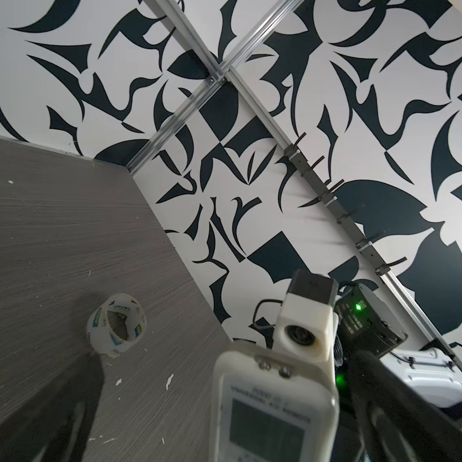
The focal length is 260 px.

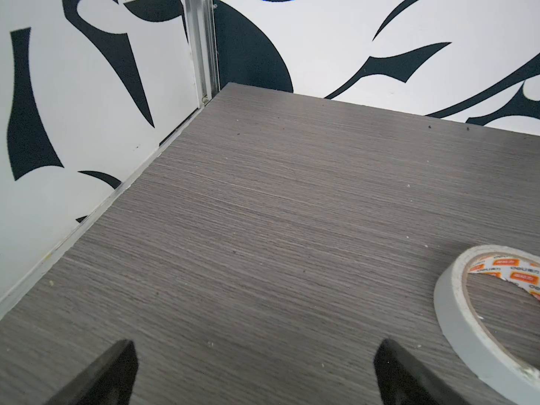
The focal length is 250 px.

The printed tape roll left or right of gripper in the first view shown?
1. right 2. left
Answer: 2
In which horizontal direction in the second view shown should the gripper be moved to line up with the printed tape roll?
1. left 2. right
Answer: 2
